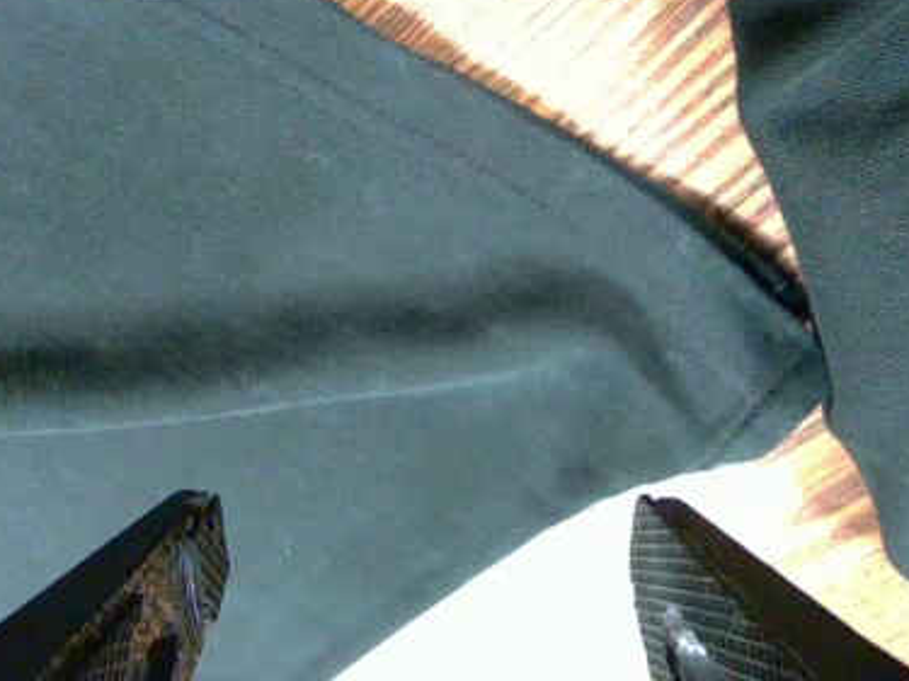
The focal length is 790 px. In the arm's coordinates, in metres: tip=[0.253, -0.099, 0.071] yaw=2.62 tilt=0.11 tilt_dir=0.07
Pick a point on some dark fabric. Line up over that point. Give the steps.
Dark fabric: at (119, 245)
Where the gripper would land: (464, 224)
Error right in the picture ≈ -0.079 m
Error up in the picture ≈ -0.009 m
Picture right, in the arm's axes = (cos(yaw), sin(yaw)) = (cos(2.62), sin(2.62)) = (-0.867, 0.498)
Picture up, in the arm's axes = (-sin(yaw), cos(yaw)) = (-0.498, -0.867)
Move = error right * picture right + error up * picture up = -0.079 * (-0.867, 0.498) + (-0.009) * (-0.498, -0.867) = (0.073, -0.032) m
Goal = tip + move = (0.253, -0.099) + (0.073, -0.032) = (0.326, -0.131) m
Length of the move = sqrt(0.073^2 + (-0.032)^2) = 0.080 m
Lined up before moving (within 0.02 m)? 0.080 >= 0.02, so no
